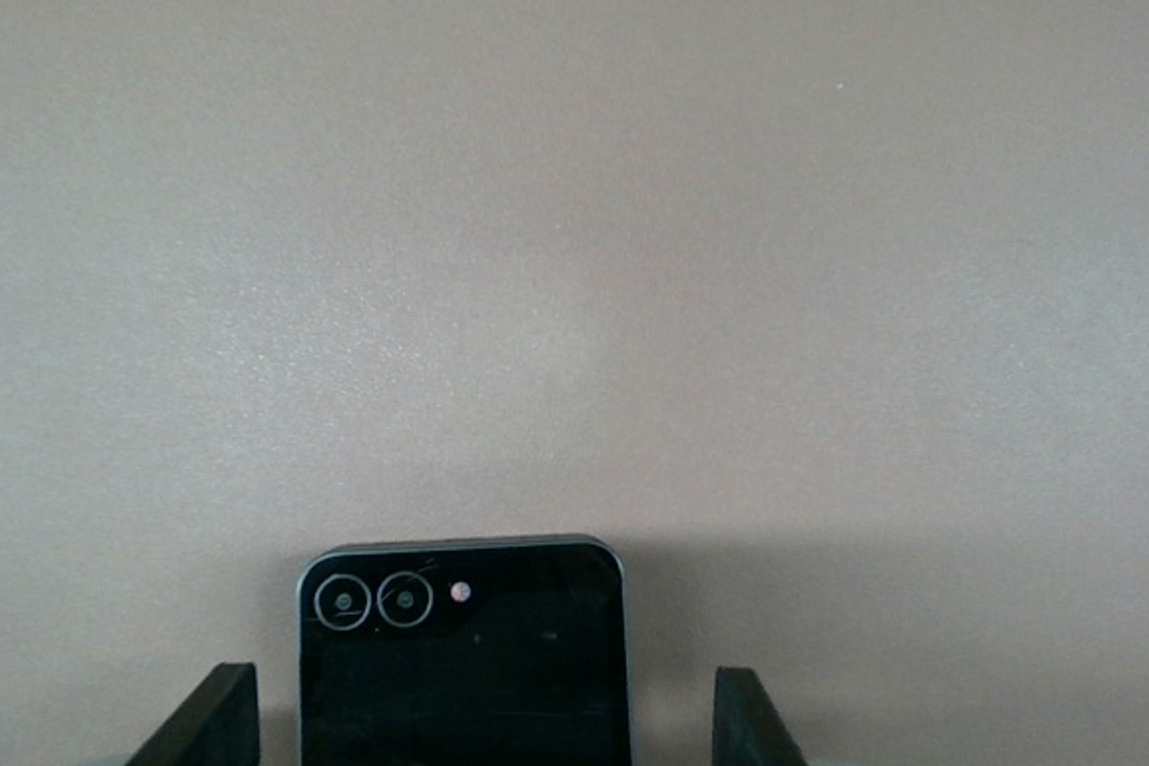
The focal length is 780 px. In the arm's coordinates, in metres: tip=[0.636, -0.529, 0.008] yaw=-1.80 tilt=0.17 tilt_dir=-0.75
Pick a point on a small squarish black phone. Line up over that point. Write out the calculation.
Small squarish black phone: at (469, 701)
Where the gripper would land: (488, 684)
Error right in the picture ~ -0.004 m
Error up in the picture ~ -0.002 m
Picture right, in the arm's axes = (cos(yaw), sin(yaw)) = (cos(-1.80), sin(-1.80)) = (-0.227, -0.974)
Picture up, in the arm's axes = (-sin(yaw), cos(yaw)) = (0.974, -0.227)
Move = error right * picture right + error up * picture up = -0.004 * (-0.227, -0.974) + (-0.002) * (0.974, -0.227) = (-0.001, 0.004) m
New position = tip + move = (0.636, -0.529) + (-0.001, 0.004) = (0.635, -0.525) m
Length of the move = sqrt((-0.001)**2 + 0.004**2) = 0.004 m
Already lined up (within 0.02 m)? 0.004 < 0.02, so yes
